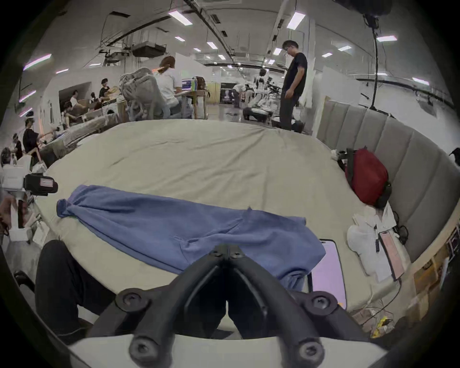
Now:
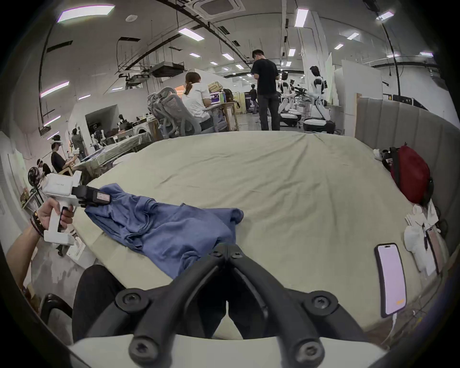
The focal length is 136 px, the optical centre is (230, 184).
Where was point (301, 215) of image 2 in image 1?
[226, 200]
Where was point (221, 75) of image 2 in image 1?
[202, 63]
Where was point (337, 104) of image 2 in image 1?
[310, 106]
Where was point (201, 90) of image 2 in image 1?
[172, 76]
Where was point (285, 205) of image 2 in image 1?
[213, 190]
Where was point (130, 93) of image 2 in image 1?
[107, 70]
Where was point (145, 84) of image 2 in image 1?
[123, 63]
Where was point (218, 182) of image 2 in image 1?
[160, 165]
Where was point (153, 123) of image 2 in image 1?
[122, 104]
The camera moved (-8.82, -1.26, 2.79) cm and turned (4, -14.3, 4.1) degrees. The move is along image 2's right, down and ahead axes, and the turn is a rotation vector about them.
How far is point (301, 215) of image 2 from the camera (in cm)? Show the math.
In image 1: (226, 200)
Lens distortion: too large to triangulate
Depth ~ 27.9 cm
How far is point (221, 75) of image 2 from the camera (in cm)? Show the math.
In image 1: (202, 63)
Lens distortion: too large to triangulate
Depth ~ 610.5 cm
